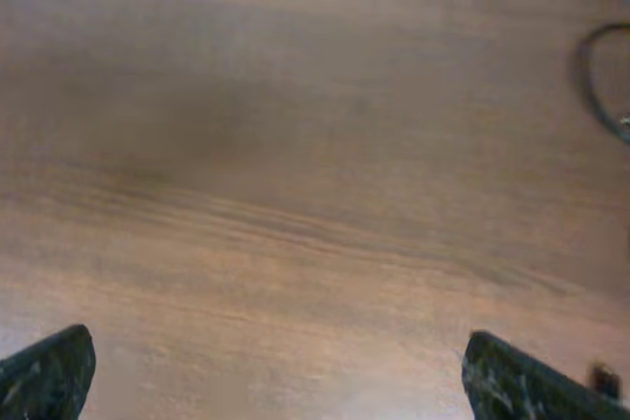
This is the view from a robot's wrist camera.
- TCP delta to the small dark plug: right by 26.2 centimeters, down by 18.1 centimeters and forward by 15.3 centimeters
